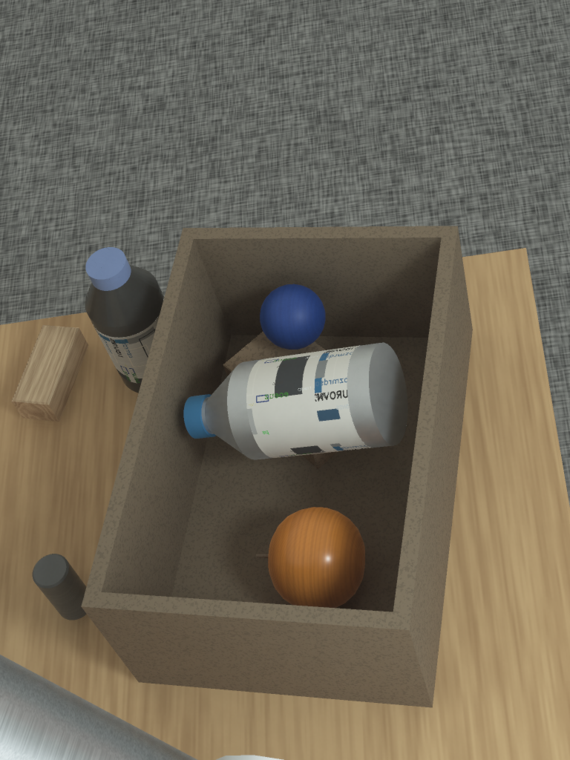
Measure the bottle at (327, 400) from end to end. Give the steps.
Real size ≈ 15.4 cm
Opposite edges: (184, 416), (406, 392)
Size in pixels = √((406 - 184)² + (416 - 392)²) = 223 px
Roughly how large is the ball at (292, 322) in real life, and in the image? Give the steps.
Real size ≈ 4.6 cm
Opposite edges: (292, 284), (292, 349)
Size in pixels = 349 - 284 = 65 px
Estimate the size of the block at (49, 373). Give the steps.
Real size ≈ 7.8 cm
Opposite edges: (32, 418), (67, 327)
Size in pixels = √((67 - 32)² + (418 - 327)²) = 97 px
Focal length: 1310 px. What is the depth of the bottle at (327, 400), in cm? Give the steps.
Depth = focal length · real size / size in pixels = 1310 · 15.4 / 223 = 90.5 cm
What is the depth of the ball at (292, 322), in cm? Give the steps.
Depth = focal length · real size / size in pixels = 1310 · 4.6 / 65 = 92.7 cm
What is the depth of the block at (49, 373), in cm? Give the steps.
Depth = focal length · real size / size in pixels = 1310 · 7.8 / 97 = 105.3 cm
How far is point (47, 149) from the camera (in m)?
2.298
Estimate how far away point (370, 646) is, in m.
0.772
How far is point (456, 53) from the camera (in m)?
2.228
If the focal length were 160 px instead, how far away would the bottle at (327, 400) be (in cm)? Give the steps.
Depth = focal length · real size / size in pixels = 160 · 15.4 / 223 = 11.0 cm
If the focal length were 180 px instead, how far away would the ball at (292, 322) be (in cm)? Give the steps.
Depth = focal length · real size / size in pixels = 180 · 4.6 / 65 = 12.7 cm
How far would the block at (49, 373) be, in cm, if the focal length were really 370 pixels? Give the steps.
Depth = focal length · real size / size in pixels = 370 · 7.8 / 97 = 29.8 cm
